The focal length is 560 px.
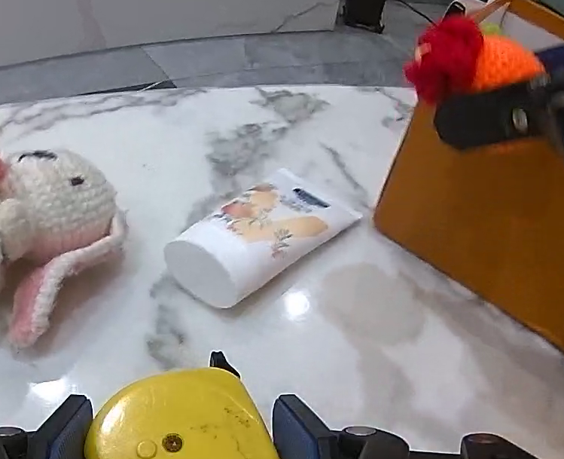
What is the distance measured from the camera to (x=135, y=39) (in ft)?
4.259

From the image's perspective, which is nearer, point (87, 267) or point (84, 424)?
point (84, 424)

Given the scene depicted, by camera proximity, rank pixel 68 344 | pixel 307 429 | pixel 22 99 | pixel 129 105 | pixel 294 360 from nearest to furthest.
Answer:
pixel 307 429 < pixel 68 344 < pixel 294 360 < pixel 129 105 < pixel 22 99

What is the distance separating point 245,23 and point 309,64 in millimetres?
214

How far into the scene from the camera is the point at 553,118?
11.9 cm

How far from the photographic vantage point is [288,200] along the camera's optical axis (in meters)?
0.292

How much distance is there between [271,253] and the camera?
24.9cm

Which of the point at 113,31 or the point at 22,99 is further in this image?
the point at 113,31

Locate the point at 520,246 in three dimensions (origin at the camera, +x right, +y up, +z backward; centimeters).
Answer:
(12.1, -0.7, -26.6)

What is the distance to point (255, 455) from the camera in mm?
125

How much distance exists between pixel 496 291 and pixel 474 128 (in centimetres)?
14.5

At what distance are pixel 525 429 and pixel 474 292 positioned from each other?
84mm

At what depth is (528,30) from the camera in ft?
1.293

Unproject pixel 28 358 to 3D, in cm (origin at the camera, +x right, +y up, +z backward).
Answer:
(-10.2, -5.2, -20.7)

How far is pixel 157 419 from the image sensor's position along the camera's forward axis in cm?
13.0

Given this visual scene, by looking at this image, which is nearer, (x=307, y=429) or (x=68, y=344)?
(x=307, y=429)

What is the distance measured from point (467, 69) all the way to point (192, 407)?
0.132 m

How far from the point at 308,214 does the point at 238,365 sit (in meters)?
0.090

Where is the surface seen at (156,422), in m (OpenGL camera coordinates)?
(-0.030, -0.047, -0.129)

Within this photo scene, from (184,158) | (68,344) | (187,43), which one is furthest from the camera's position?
(187,43)

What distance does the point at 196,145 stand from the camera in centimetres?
34.0

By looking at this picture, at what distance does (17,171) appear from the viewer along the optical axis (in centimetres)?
21.1

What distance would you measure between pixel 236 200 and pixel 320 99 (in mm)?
174
